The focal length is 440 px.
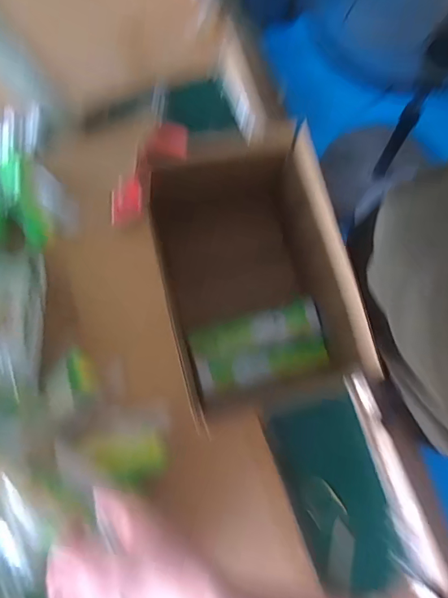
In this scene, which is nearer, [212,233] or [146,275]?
[212,233]

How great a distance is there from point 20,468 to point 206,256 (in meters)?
0.304

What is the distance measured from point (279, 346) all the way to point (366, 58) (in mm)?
459

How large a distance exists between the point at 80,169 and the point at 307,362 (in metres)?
0.414

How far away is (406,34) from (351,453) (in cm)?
61.2

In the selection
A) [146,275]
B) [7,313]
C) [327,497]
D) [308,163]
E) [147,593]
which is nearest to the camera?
[147,593]

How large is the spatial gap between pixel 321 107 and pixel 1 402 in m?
1.444

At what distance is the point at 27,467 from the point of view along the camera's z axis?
49.7 centimetres

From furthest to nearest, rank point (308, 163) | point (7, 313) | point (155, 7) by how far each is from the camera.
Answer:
1. point (155, 7)
2. point (7, 313)
3. point (308, 163)

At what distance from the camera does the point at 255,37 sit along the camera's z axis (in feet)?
4.555

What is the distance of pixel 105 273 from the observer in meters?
0.654

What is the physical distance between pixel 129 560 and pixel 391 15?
699mm

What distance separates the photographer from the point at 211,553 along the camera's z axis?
55.5 cm

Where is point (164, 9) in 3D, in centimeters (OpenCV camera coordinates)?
(-12.9, -64.2, 95.4)

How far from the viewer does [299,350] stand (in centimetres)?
54.6

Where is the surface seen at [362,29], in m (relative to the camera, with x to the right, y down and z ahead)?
(0.198, -0.384, 0.591)

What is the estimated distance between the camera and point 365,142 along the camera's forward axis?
1274 mm

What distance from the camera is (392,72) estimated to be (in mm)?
653

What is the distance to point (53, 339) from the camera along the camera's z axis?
59.4cm

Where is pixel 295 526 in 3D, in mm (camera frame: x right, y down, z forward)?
(96, 293, 585)

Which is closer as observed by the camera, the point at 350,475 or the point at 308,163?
the point at 308,163

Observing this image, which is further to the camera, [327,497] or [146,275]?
[146,275]

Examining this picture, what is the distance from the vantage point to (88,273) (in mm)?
644
